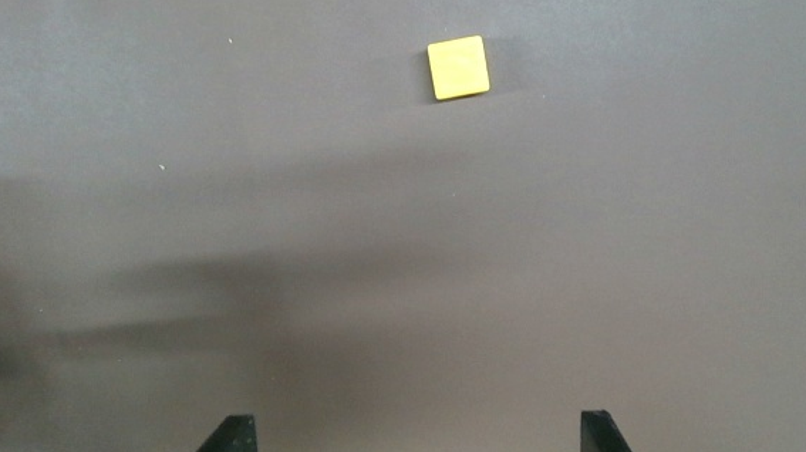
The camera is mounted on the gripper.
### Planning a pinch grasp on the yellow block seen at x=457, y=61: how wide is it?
5.1 centimetres

